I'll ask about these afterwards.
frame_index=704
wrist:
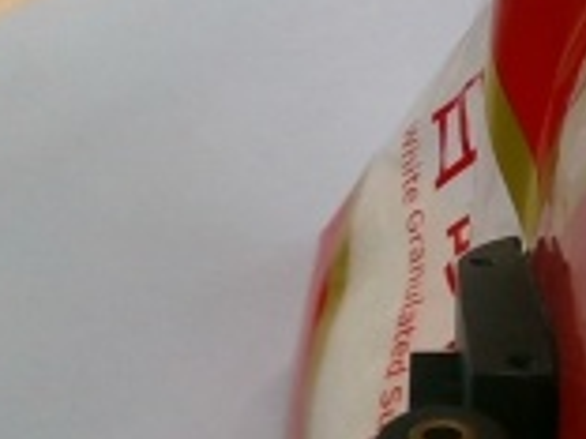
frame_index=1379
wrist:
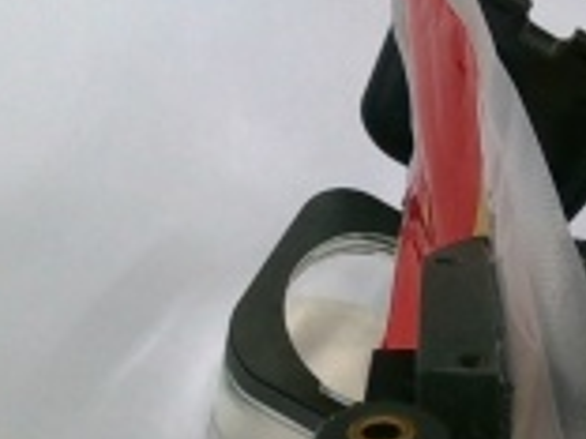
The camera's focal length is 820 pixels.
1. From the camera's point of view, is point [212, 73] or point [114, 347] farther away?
Point [212, 73].
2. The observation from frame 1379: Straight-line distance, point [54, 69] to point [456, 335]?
315 mm.
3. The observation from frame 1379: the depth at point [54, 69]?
370 mm.
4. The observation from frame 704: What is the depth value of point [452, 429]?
76 mm.
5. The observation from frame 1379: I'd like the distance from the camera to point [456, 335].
86 mm.
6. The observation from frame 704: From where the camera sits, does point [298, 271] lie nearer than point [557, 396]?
No.
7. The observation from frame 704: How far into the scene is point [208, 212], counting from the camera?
258 mm.
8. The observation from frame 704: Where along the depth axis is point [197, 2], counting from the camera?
301 mm.
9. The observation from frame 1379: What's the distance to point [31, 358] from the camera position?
302 mm.
